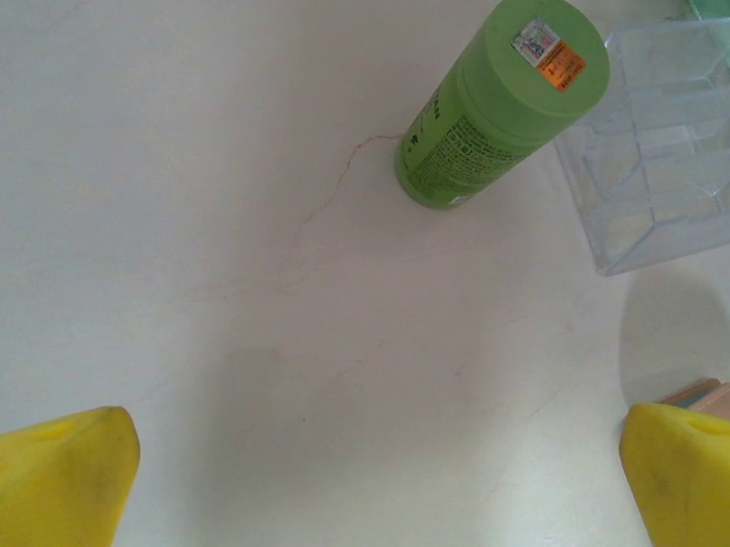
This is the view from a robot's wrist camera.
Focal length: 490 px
- What is the two-direction offset between the gripper axis and the green bottle @ (532,72)? No need to be exact. Spell it out.
- right two inches and up two inches
